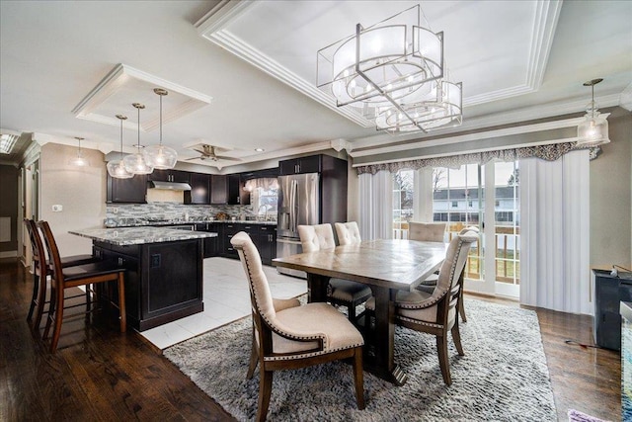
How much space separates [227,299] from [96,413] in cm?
193

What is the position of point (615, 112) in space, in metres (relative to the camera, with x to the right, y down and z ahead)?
(3.27, -1.08, 2.94)

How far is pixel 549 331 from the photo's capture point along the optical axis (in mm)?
2645

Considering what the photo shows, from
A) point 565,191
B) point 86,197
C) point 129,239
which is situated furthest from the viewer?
point 86,197

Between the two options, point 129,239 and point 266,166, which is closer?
point 129,239

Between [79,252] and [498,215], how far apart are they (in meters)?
6.92

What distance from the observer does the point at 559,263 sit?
3184 millimetres

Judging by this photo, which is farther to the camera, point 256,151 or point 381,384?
point 256,151

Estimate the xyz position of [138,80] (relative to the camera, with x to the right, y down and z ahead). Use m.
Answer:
(-1.71, -1.26, 2.60)

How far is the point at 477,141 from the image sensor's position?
12.3 ft

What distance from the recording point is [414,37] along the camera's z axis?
4.60ft

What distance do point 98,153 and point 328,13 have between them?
5.45m

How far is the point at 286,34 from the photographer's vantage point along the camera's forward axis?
1.92 meters

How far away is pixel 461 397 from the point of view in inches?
66.9

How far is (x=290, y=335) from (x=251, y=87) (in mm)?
2441

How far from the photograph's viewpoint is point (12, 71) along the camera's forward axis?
2467 mm

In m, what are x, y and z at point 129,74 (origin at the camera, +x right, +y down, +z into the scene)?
(-1.67, -1.23, 2.43)

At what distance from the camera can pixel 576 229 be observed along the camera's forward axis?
3.09 m

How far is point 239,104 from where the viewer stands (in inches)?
129

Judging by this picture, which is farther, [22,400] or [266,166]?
[266,166]

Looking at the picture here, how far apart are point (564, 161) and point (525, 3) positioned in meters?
2.32

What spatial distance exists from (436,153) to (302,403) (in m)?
3.64

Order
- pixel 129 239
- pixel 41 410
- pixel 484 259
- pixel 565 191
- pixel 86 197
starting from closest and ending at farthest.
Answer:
1. pixel 41 410
2. pixel 129 239
3. pixel 565 191
4. pixel 484 259
5. pixel 86 197
